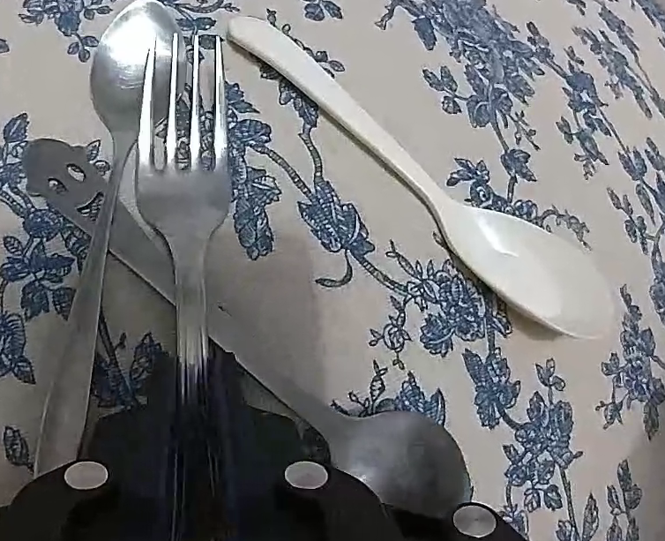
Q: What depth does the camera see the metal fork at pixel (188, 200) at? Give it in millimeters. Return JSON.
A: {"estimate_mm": 140}
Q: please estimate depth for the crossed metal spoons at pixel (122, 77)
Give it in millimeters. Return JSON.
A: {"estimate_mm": 139}
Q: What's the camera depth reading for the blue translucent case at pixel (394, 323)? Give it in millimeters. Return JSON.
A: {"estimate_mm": null}
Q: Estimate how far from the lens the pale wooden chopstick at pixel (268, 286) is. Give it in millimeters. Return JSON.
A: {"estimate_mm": null}
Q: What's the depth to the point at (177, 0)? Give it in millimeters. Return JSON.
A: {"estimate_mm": 170}
